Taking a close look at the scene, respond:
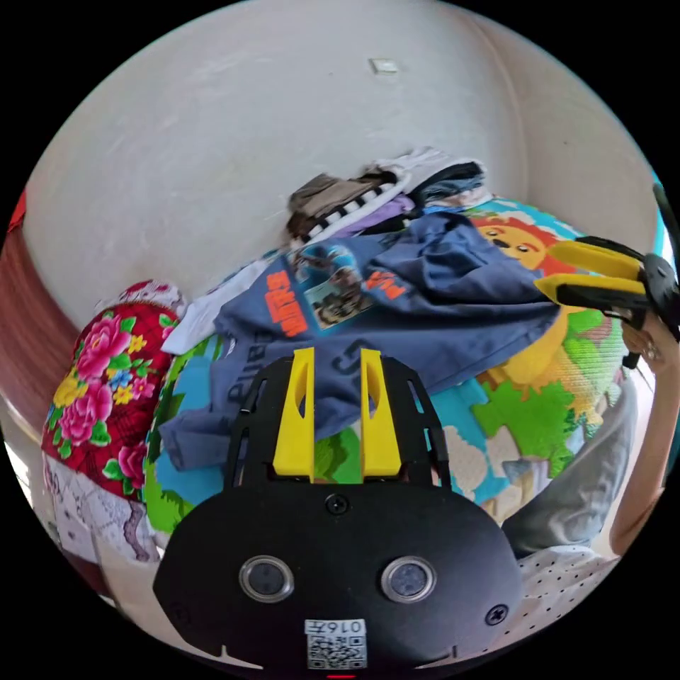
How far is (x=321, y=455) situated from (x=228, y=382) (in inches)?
9.30

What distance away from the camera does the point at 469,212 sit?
1.675 feet

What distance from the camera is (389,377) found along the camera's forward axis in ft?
0.32

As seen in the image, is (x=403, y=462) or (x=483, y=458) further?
(x=483, y=458)

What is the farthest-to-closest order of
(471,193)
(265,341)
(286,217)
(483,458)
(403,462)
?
1. (286,217)
2. (471,193)
3. (265,341)
4. (483,458)
5. (403,462)

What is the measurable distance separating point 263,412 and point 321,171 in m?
0.90

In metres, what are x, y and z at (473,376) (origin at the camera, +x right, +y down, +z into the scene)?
(0.158, 0.035, 0.209)

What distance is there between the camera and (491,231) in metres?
0.40

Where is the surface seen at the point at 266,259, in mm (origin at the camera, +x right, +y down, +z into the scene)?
(-327, -378, 775)

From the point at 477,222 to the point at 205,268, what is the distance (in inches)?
41.86

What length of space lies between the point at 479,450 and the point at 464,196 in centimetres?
73.0

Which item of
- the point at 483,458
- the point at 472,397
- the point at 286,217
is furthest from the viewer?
the point at 286,217

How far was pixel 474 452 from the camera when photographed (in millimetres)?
165

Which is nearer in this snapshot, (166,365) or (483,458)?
(483,458)

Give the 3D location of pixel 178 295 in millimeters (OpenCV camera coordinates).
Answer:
(-729, -233, 690)

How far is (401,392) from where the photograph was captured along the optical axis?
3.50 inches

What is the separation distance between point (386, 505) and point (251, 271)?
2.632 ft

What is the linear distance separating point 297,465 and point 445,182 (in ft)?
2.51

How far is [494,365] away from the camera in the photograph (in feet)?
0.67

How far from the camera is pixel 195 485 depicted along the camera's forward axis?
241 mm

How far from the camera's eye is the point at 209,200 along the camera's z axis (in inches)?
21.35

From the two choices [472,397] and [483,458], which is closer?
[483,458]

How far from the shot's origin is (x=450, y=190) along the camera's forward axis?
0.45 metres
